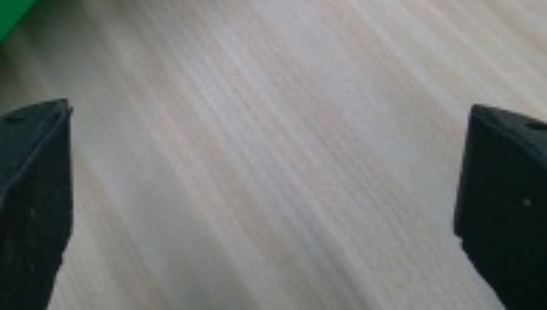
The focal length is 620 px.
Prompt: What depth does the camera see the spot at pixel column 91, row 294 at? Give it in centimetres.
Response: It's roughly 12.8 cm from the lens.

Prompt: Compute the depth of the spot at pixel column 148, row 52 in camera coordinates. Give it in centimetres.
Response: Somewhere near 15.0 cm.

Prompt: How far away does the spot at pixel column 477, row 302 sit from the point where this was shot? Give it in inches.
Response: 5.4 in, roughly.

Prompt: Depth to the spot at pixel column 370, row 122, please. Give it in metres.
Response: Maybe 0.150 m.

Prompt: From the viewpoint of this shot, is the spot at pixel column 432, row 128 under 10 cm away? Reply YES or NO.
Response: NO

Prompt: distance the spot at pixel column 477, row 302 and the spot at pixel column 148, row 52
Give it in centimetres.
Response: It's about 9.4 cm.

